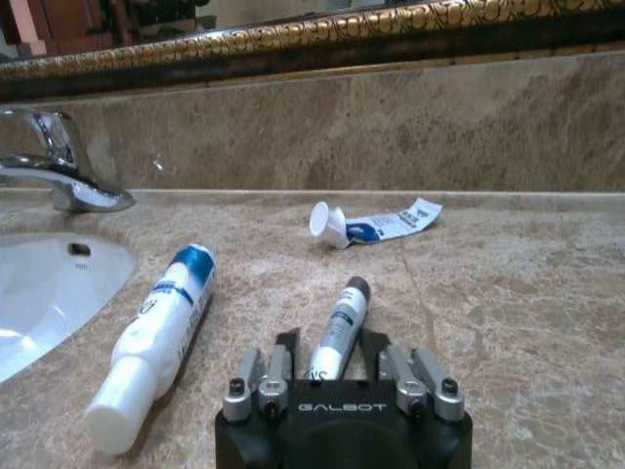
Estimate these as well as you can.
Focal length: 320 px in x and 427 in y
Checking: how far is the dark cap @ x=360, y=285 from my camera right now? -> I'd say 249 mm.
I need the actual distance from the dark cap @ x=360, y=285 to the surface at x=187, y=82, not the on-screen one. -> About 394 mm, straight-line.
i need the depth for the crumpled toothpaste tube @ x=376, y=224 -> Its depth is about 369 mm.
Compute the depth of the chrome faucet @ x=59, y=171 in camera coordinates. -> Approximately 460 mm.
Between the chrome faucet @ x=59, y=171 and the crumpled toothpaste tube @ x=376, y=224, how far is it? -> Just about 456 mm.
camera to the surface at x=171, y=180 longer than camera to the surface at x=262, y=328? Reply YES or NO. -> YES
